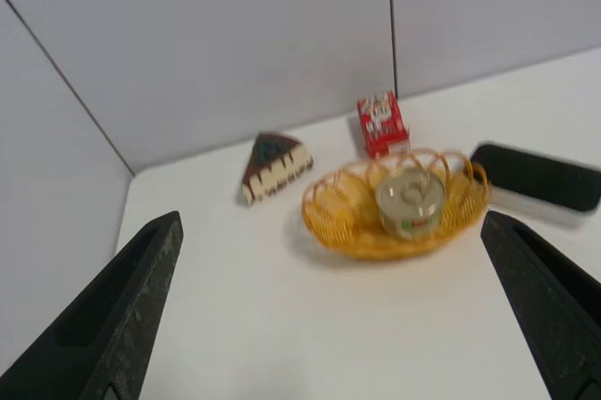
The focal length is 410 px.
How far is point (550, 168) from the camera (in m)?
0.407
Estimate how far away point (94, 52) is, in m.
0.476
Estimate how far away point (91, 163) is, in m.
0.518
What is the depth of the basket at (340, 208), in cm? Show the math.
Actual size ~ 18.0 cm
Edge pixels: (306, 226), (489, 186)
Size in the image = sqrt((489 - 306)**2 + (226 - 186)**2) = 187 px
Distance = focal length * actual size / size in the image = 410 * 18.0 / 187 = 39.5 cm
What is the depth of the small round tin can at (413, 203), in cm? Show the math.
Actual size ~ 6.4 cm
Edge pixels: (375, 193), (441, 211)
Size in the image = sqrt((441 - 375)**2 + (211 - 193)**2) = 68 px
Distance = focal length * actual size / size in the image = 410 * 6.4 / 68 = 38.6 cm
